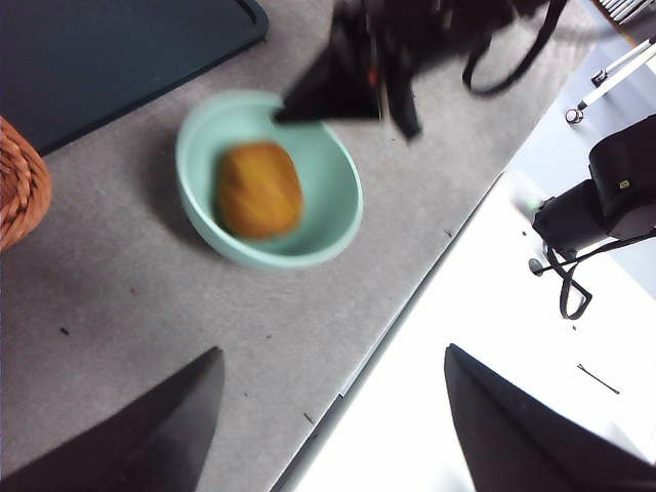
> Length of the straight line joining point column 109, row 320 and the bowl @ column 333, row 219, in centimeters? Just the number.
16.0
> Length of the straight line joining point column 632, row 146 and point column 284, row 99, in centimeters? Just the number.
30.3
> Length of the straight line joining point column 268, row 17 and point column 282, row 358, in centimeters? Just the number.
31.1
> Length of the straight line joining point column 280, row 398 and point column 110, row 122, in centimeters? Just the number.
22.6
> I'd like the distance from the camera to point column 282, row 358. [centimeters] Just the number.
32.3
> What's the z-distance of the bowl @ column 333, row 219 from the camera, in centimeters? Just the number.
33.9
